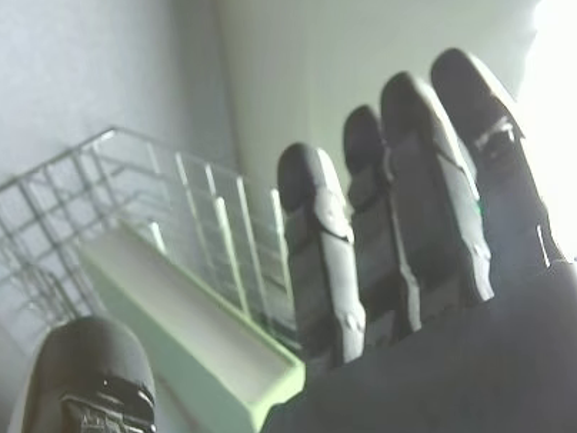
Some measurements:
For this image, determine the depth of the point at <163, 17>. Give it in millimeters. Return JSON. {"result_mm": 378}
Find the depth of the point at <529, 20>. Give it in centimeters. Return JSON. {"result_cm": 32.5}
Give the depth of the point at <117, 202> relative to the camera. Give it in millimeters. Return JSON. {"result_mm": 397}
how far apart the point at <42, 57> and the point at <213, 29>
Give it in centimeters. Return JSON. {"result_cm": 14.2}
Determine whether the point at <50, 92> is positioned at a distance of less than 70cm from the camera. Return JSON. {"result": true}
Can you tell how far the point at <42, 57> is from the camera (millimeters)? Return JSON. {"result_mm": 323}
